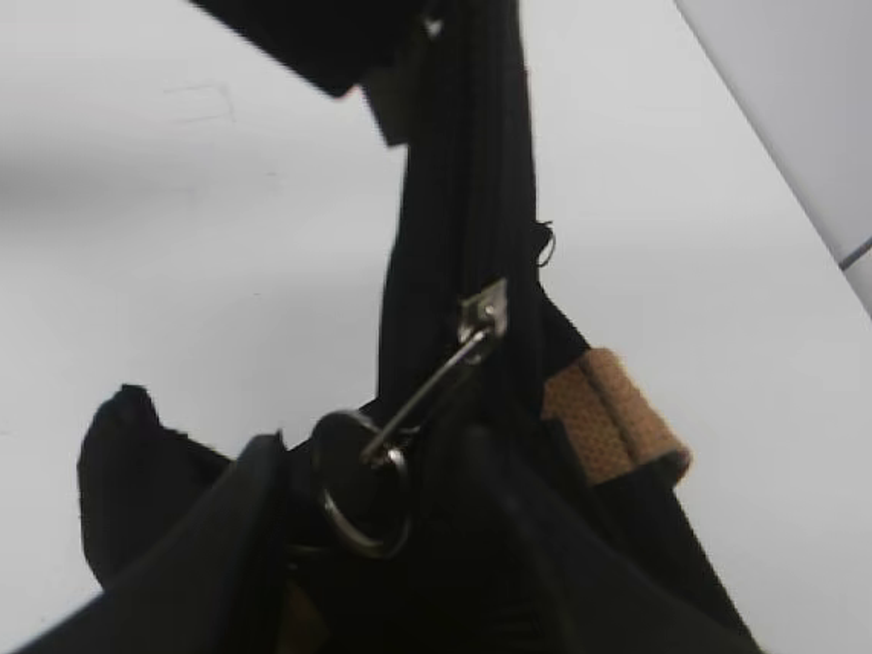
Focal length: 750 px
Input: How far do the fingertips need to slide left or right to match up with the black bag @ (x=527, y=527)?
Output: right 1.7cm
